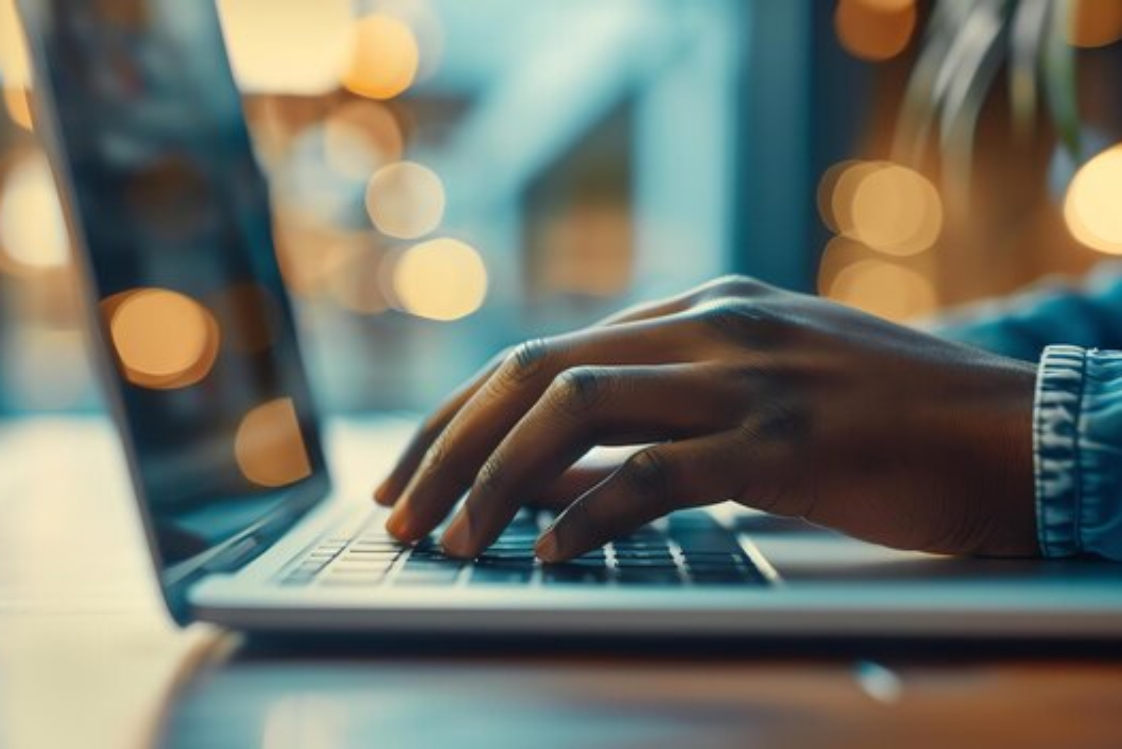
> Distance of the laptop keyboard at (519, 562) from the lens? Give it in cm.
46.7 cm
